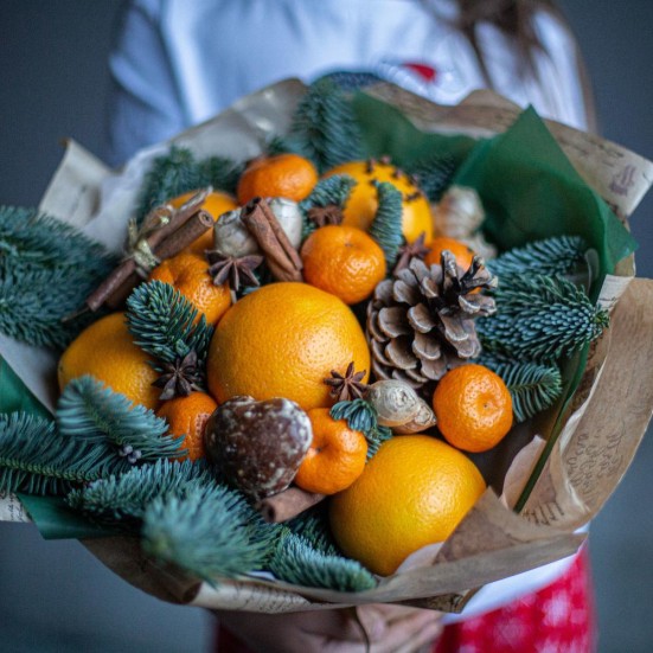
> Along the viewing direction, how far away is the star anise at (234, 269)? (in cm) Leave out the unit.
51.2
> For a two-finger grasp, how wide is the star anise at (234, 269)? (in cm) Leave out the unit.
2.3
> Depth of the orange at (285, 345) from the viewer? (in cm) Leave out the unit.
48.2
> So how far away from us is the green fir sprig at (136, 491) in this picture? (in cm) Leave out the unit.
45.3
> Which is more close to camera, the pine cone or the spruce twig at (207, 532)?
spruce twig
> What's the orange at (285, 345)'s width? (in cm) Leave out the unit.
7.8
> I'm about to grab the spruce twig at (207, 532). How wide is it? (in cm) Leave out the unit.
4.0
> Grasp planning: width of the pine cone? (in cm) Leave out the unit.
5.9
